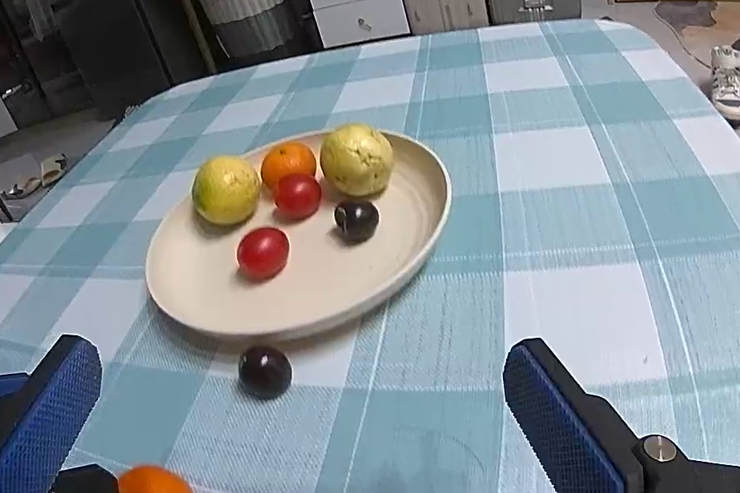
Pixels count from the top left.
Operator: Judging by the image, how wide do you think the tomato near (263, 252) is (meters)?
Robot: 0.030 m.
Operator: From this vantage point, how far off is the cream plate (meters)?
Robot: 0.276 m.
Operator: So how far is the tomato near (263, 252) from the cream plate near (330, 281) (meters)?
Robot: 0.041 m.
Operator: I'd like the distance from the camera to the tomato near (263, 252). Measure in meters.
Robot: 0.279 m.
